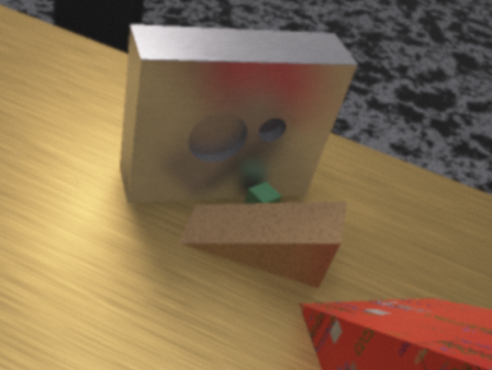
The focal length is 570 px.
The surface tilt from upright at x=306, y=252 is 0 deg.
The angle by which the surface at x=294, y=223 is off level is 24 deg.
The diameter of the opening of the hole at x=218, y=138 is 4.6 centimeters.
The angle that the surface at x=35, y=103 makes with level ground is 0 deg.
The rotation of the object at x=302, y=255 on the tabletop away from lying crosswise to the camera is 13 deg.
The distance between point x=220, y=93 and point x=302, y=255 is 13.0 centimeters.
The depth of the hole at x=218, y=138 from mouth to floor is 0.9 centimeters.
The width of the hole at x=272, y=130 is 2.2 centimeters.
